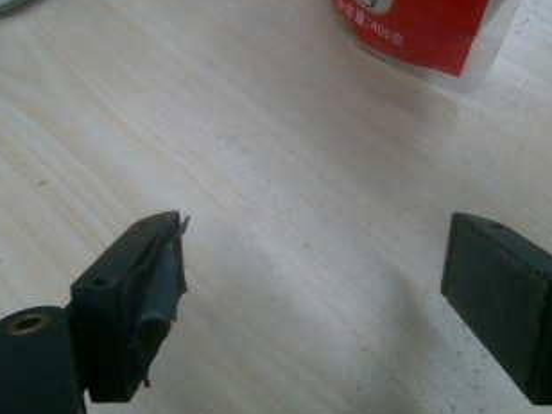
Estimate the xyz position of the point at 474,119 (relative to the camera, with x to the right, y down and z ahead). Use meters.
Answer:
(0.075, -0.033, 0.147)

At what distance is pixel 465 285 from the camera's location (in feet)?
0.282

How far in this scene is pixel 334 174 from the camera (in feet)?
0.448

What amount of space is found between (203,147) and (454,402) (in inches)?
4.38

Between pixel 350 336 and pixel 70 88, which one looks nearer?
pixel 350 336

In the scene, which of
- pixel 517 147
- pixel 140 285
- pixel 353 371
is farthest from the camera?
pixel 517 147

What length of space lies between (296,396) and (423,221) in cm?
6.8

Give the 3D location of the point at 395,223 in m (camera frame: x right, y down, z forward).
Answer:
(0.039, 0.005, 0.129)

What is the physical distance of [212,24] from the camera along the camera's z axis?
0.551ft

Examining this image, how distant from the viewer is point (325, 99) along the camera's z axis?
0.494 ft

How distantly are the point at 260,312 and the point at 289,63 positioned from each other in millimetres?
100

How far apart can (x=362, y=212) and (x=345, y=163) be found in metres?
0.019

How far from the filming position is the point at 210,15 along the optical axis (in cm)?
17.0

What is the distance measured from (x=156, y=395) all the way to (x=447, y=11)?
0.141 meters

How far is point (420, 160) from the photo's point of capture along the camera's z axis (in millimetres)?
139

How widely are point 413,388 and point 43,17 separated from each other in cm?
20.1

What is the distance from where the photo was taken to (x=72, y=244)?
12.4cm

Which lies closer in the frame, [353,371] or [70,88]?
[353,371]

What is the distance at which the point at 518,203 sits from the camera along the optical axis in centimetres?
13.3

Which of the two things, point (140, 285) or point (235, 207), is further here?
point (235, 207)

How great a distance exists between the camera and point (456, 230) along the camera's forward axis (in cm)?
8.9

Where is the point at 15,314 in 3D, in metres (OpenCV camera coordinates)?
(-0.041, 0.017, 0.061)

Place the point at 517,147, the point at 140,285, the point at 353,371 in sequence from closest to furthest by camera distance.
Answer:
the point at 140,285 < the point at 353,371 < the point at 517,147
